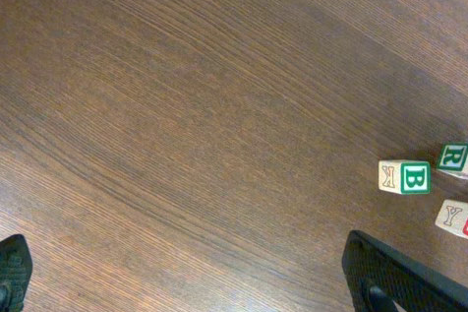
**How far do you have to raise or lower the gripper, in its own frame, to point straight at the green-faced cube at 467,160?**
down by 0.081 m

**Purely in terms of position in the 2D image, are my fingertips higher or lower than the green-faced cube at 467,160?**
lower

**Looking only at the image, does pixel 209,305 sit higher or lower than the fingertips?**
lower

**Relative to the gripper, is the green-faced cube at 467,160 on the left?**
no

